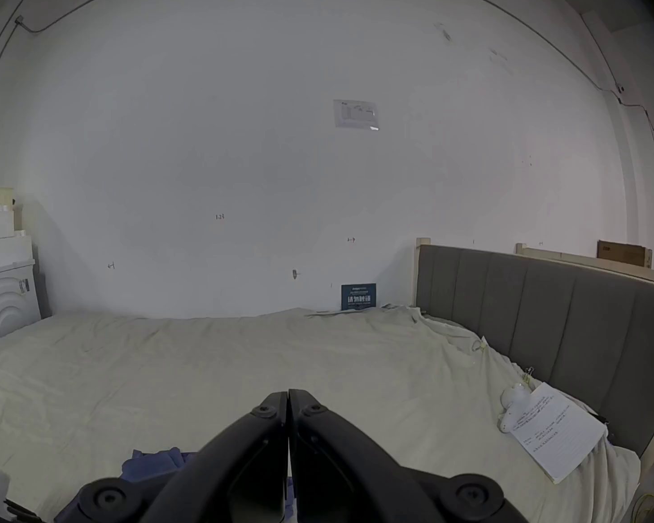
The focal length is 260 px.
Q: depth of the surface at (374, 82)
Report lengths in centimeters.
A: 117.4 centimetres
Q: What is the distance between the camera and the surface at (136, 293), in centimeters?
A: 105.8 centimetres
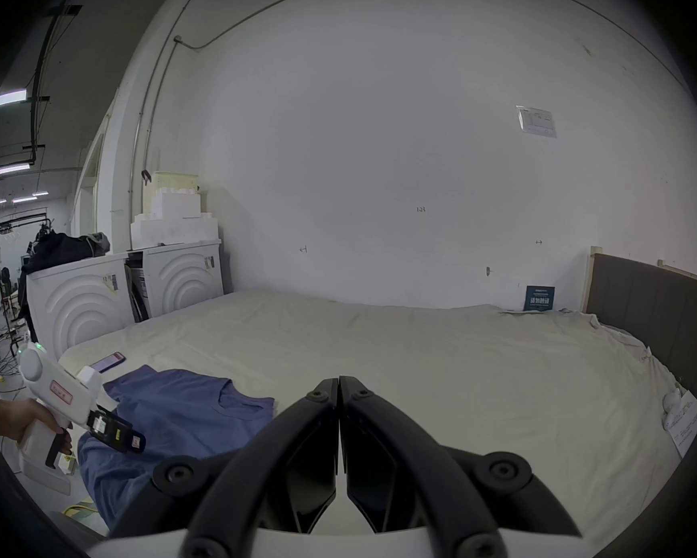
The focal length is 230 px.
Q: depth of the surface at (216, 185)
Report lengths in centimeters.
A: 144.1 centimetres
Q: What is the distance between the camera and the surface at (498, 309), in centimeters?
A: 93.6 centimetres
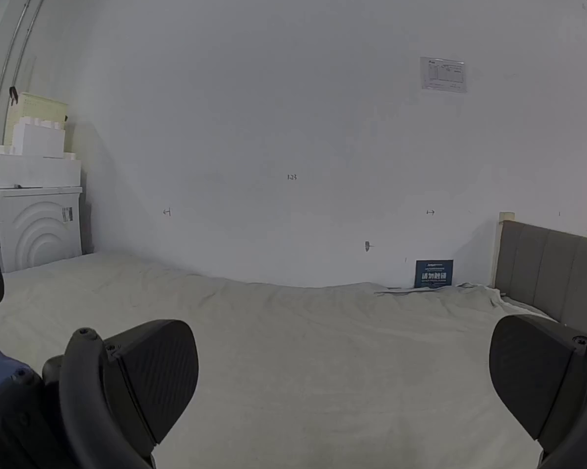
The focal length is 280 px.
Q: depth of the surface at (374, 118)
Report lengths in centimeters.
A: 109.3 centimetres
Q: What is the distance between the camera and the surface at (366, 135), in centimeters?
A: 111.4 centimetres
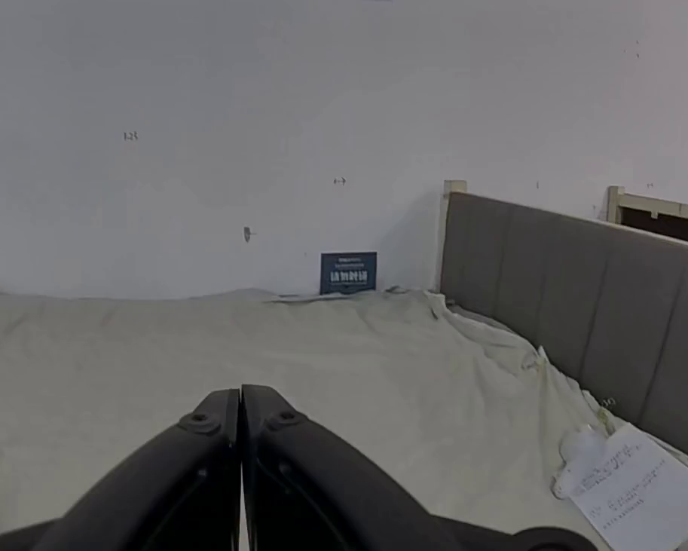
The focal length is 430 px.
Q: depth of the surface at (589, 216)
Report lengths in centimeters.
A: 158.4 centimetres
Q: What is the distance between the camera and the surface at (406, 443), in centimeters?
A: 62.2 centimetres
